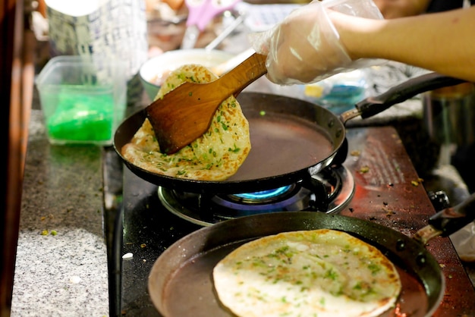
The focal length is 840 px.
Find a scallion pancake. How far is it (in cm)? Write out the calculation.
Pixel: (202, 149)
Edge pixels: (126, 158), (247, 122)
Apparent span = sqrt((247 - 126)^2 + (158 - 122)^2) = 126 px
Actual span: about 14.6 cm
Depth = focal length * actual span / apparent span = 840 * 14.6 / 126 = 97.3 cm
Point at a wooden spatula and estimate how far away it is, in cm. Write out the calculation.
Pixel: (199, 105)
Edge pixels: (155, 133), (264, 58)
Apparent span = sqrt((264 - 155)^2 + (133 - 58)^2) = 132 px
Actual span: about 15.5 cm
Depth = focal length * actual span / apparent span = 840 * 15.5 / 132 = 98.6 cm
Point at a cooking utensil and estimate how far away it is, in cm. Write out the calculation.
Pixel: (278, 134)
Edge pixels: (135, 174), (457, 83)
Apparent span = sqrt((457 - 135)^2 + (174 - 83)^2) = 335 px
Actual span: about 41.4 cm
Depth = focal length * actual span / apparent span = 840 * 41.4 / 335 = 103.8 cm
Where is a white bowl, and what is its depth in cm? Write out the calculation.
Pixel: (174, 61)
Edge pixels: (140, 77), (231, 53)
Apparent span = sqrt((231 - 140)^2 + (77 - 53)^2) = 94 px
Actual span: about 14.0 cm
Depth = focal length * actual span / apparent span = 840 * 14.0 / 94 = 125.1 cm
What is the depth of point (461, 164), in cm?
165.6
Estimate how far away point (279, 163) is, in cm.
100.9
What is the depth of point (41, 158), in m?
1.14
